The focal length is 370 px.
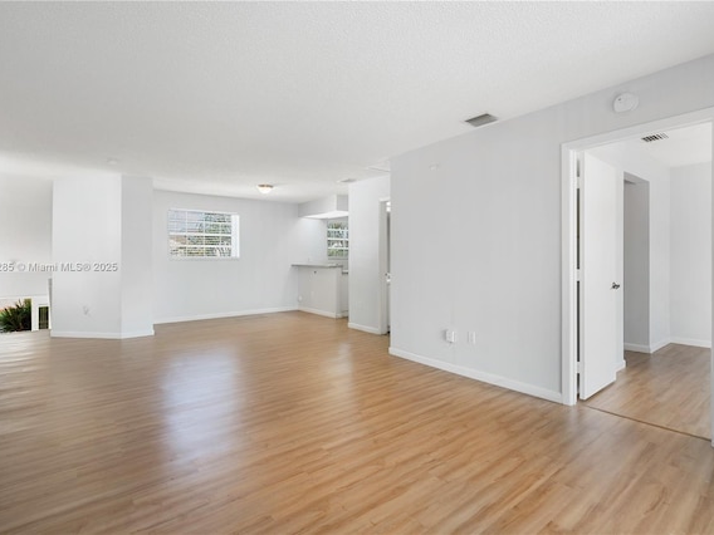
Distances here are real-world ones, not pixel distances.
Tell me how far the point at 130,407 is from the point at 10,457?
848 mm

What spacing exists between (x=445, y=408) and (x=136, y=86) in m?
3.50

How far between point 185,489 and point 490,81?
3.29 meters

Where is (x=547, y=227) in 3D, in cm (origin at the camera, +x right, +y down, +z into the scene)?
(167, -35, 324)

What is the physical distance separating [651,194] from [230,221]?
7.59 metres

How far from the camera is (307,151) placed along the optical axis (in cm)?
453

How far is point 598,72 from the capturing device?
102 inches

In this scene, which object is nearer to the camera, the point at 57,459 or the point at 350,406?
the point at 57,459

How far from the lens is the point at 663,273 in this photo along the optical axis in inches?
200

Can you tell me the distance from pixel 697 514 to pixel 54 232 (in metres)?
7.98

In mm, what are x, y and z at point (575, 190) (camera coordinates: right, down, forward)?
(1848, -654, 3126)

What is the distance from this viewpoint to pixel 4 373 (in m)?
4.06

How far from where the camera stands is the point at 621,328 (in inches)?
158

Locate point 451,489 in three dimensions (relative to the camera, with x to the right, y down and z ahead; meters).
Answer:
(0.51, 1.19, 1.99)

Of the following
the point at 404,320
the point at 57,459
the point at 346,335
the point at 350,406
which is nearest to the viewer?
the point at 57,459

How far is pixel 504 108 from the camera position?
3.23 m

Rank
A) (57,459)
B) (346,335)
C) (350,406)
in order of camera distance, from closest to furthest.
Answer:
1. (57,459)
2. (350,406)
3. (346,335)

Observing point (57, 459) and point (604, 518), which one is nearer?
point (604, 518)

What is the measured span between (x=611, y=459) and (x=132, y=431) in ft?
10.6

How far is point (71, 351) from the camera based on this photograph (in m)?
5.10

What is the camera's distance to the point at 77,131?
3.78 m

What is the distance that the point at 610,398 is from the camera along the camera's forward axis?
10.7 feet

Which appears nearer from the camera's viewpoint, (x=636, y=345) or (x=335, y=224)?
(x=636, y=345)
